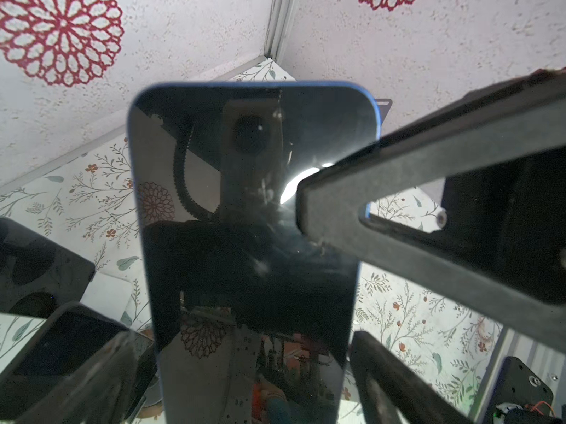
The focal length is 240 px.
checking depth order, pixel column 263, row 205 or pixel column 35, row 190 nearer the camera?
Pixel column 263, row 205

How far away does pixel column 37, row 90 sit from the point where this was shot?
304 mm

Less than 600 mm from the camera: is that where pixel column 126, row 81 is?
Yep

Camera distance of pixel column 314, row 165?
71 mm

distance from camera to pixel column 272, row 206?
72 mm

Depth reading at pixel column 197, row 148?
66 mm

